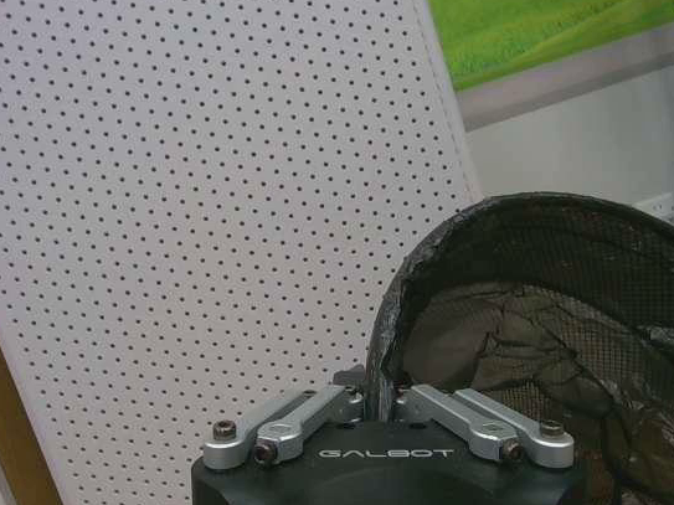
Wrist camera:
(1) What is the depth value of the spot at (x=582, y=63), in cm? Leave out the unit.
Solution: 100.5
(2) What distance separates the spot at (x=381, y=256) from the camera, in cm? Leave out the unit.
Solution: 51.4
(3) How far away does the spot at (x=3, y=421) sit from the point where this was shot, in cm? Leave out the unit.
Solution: 55.2
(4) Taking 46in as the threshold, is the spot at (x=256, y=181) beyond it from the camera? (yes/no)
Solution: No.
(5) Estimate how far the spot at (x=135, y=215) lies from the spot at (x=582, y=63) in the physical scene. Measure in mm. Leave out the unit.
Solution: 939
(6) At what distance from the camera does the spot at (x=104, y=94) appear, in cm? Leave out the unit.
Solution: 49.5
